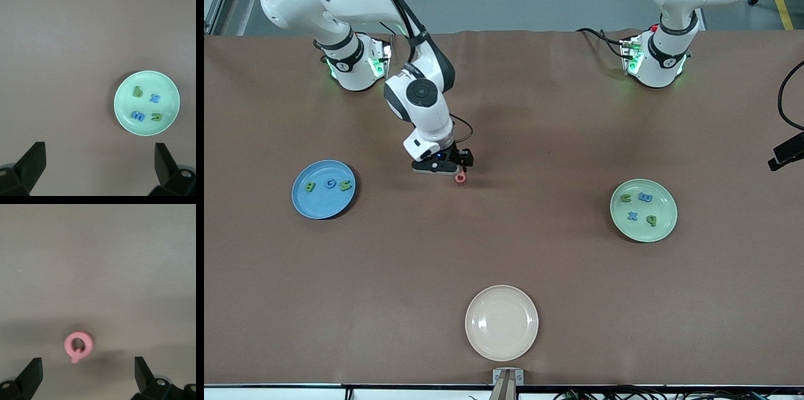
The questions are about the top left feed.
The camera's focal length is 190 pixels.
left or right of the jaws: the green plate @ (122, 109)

Right.

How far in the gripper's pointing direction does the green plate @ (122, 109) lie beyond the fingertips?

40.5 centimeters.

